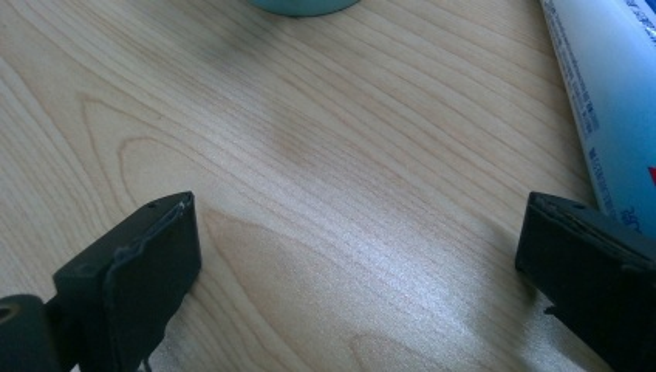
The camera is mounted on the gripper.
[request] Can you tell if the spot at pixel <338, 56> is more than 10 centimetres away from the camera?
[reply] yes
[request] Find the real distance, not the image one, between the spot at pixel <540, 197> and the spot at pixel <88, 37>. I need it in centimeters.
[reply] 17.7 centimetres
[request] Need the farther of the spot at pixel <88, 37> and the spot at pixel <553, 250> from the camera.
[reply] the spot at pixel <88, 37>
[request] How far does the camera sit from the spot at pixel <197, 158>? I need it in centimeters.
[reply] 11.3 centimetres
[request] I want the one farther from the camera, the spot at pixel <413, 17> or the spot at pixel <540, 197>.
[reply] the spot at pixel <413, 17>
[request] the depth at the spot at pixel <565, 82>? I need it in centimeters.
[reply] 11.8 centimetres
[request] Can you measure the spot at pixel <565, 82> to the spot at pixel <413, 17>? I need it in centimeters.
[reply] 6.5 centimetres
